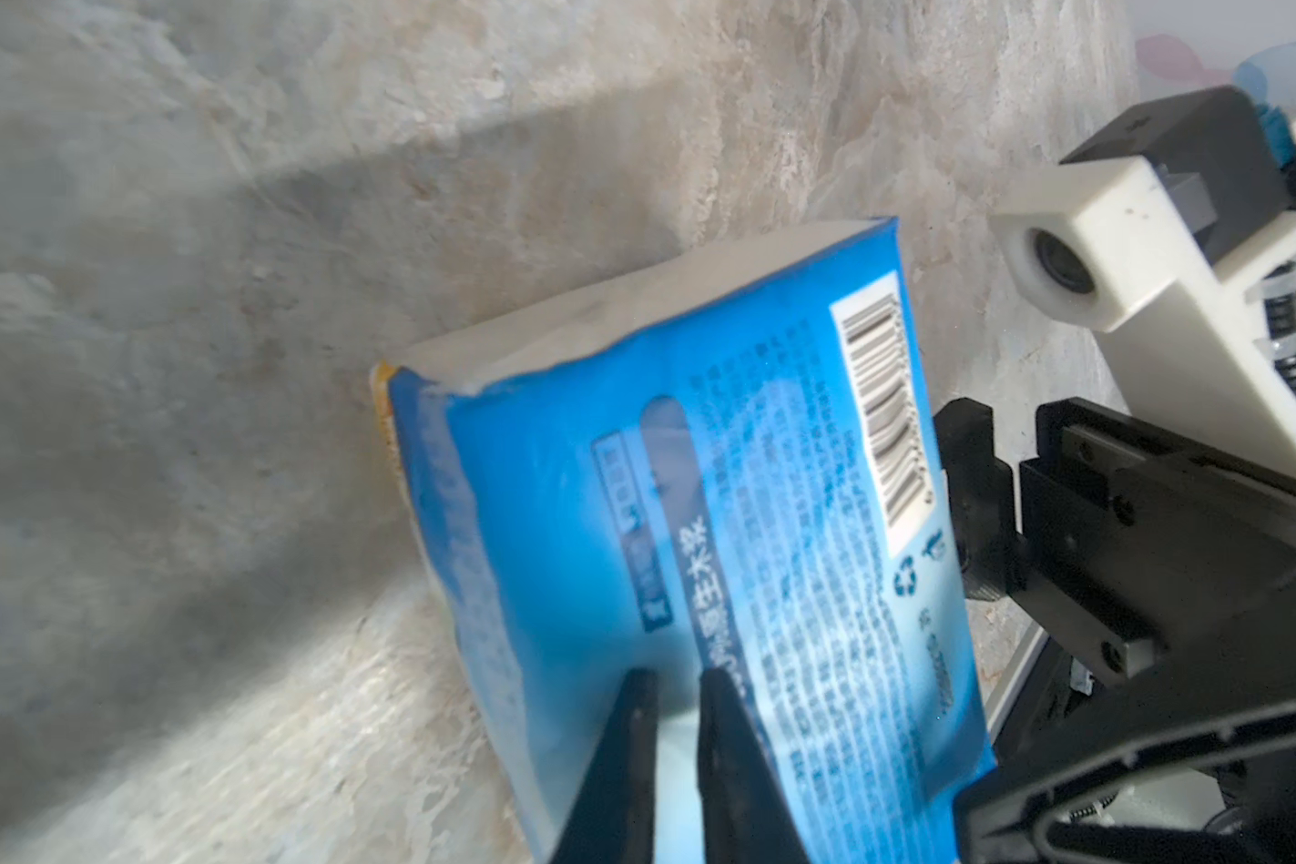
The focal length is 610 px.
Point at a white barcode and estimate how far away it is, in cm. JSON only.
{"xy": [871, 310], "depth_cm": 11.3}
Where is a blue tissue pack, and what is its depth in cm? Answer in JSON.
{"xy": [665, 443], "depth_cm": 9.1}
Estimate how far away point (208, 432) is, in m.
0.105
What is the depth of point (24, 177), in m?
0.091
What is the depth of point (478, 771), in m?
0.135
